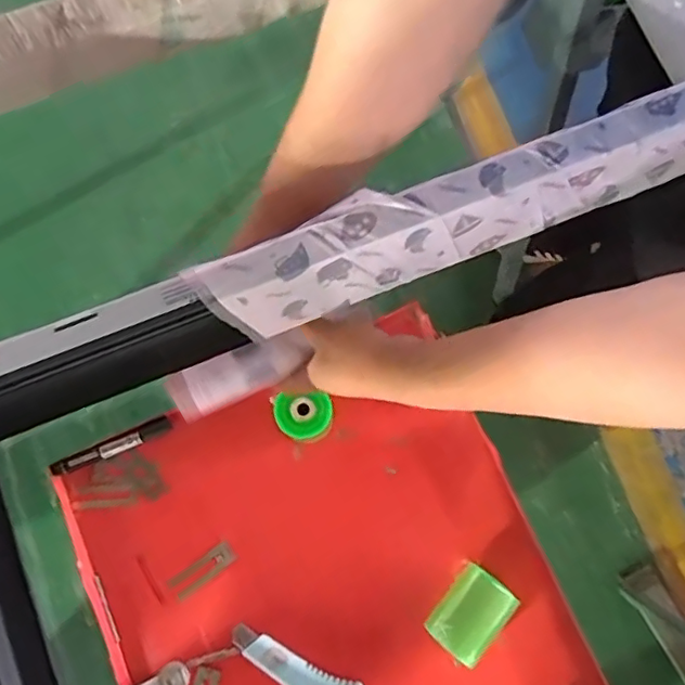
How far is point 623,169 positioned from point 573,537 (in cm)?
111.7

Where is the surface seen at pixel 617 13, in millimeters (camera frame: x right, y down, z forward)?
(366, -438, 803)

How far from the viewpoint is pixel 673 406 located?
1.178ft

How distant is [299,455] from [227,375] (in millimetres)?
221

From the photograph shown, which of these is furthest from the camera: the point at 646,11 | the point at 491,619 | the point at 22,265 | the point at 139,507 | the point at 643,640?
the point at 22,265

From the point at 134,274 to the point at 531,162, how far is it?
1.342 metres

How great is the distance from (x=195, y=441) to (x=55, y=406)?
0.837 ft

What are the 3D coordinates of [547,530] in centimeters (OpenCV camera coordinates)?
(47.4, 43.4, 139.2)

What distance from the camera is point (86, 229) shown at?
1558mm

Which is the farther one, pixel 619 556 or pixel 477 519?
pixel 619 556

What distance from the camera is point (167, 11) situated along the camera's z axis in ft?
1.832

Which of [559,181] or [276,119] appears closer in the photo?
[559,181]

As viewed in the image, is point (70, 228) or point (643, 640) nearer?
point (643, 640)

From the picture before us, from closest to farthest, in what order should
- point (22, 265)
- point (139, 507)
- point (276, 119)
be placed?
point (139, 507)
point (22, 265)
point (276, 119)

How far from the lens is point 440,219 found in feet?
1.416

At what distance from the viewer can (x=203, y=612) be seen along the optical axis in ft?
2.182

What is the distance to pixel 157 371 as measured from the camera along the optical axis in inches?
18.32

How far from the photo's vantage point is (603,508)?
55.29 inches

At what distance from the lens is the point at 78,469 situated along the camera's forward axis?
0.707 meters

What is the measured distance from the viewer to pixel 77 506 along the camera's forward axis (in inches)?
27.38

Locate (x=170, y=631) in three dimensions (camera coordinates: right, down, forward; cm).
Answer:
(-18.8, 31.5, 65.8)

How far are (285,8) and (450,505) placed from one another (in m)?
0.560

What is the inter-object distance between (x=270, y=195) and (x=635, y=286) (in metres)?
0.285
